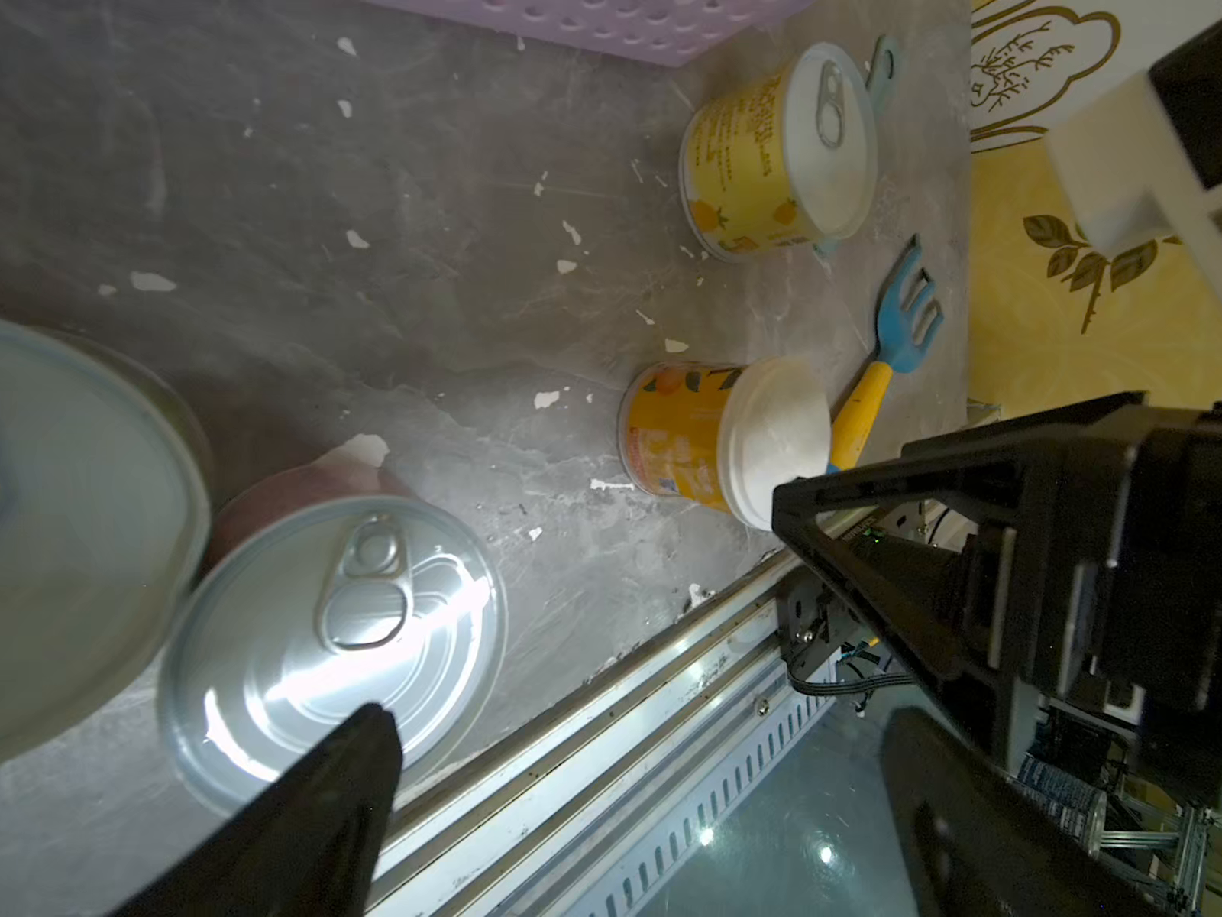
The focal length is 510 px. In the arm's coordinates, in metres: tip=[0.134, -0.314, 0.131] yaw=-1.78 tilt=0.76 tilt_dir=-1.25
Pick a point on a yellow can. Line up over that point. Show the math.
Yellow can: pixel (778, 150)
Spot straight below the gripper: (486, 612)
Gap right in the image ≈ 0.134 m
Gap up in the image ≈ 0.150 m
Image right, in the arm's axes = (cos(yaw), sin(yaw)) = (cos(-1.78), sin(-1.78)) = (-0.208, -0.978)
Image up, in the arm's axes = (-sin(yaw), cos(yaw)) = (0.978, -0.208)
Move = gap right * image right + gap up * image up = 0.134 * (-0.208, -0.978) + 0.150 * (0.978, -0.208) = (0.119, -0.162) m
Goal = tip + move = (0.134, -0.314) + (0.119, -0.162) = (0.253, -0.476) m
Length of the move = sqrt(0.119^2 + (-0.162)^2) = 0.201 m
Lined up to begin with (within 0.02 m)? 0.201 >= 0.02, so no
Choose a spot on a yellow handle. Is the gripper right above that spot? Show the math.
Yellow handle: pixel (860, 412)
Spot straight below the gripper: (486, 612)
Gap right in the image ≈ 0.291 m
Gap up in the image ≈ 0.040 m
Image right, in the arm's axes = (cos(yaw), sin(yaw)) = (cos(-1.78), sin(-1.78)) = (-0.208, -0.978)
Image up, in the arm's axes = (-sin(yaw), cos(yaw)) = (0.978, -0.208)
Move = gap right * image right + gap up * image up = 0.291 * (-0.208, -0.978) + 0.040 * (0.978, -0.208) = (-0.021, -0.293) m
Goal = tip + move = (0.134, -0.314) + (-0.021, -0.293) = (0.113, -0.607) m
Length of the move = sqrt((-0.021)^2 + (-0.293)^2) = 0.294 m
Lined up (within 0.02 m)? 0.294 >= 0.02, so no
